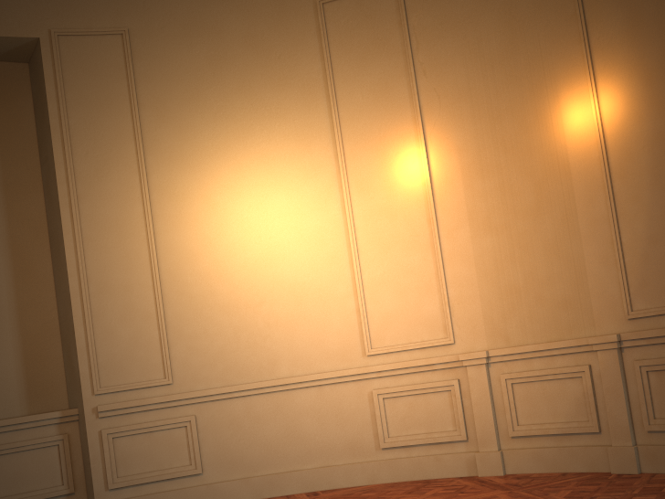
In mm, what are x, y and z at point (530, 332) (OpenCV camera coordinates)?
(1375, 573, 5533)

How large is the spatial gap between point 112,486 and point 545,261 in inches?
140

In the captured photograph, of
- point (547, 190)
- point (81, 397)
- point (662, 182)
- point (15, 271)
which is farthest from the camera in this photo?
point (15, 271)

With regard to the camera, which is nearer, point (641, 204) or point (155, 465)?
point (641, 204)

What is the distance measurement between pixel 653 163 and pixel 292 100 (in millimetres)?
2883

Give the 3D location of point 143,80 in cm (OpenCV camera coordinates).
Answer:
(-148, -132, 660)

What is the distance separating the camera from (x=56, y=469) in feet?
20.3

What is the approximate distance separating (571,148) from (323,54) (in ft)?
7.15

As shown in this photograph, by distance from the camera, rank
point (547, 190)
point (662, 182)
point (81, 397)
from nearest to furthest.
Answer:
1. point (662, 182)
2. point (547, 190)
3. point (81, 397)

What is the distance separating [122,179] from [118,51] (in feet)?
3.35

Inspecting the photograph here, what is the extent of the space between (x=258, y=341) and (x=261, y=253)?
69cm

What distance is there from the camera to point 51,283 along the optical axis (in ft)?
22.0

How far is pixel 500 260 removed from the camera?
18.7ft

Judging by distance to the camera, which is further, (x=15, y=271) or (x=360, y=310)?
(x=15, y=271)

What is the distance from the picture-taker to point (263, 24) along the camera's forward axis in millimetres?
6614

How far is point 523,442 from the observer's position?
218 inches

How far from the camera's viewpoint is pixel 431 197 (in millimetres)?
5994

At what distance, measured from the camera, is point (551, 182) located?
5.43 meters

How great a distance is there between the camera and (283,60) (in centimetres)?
655

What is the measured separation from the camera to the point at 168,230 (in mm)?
6444

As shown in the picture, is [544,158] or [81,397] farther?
[81,397]

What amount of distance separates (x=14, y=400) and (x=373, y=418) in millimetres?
2778

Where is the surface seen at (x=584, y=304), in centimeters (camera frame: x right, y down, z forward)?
(166, 36, 525)
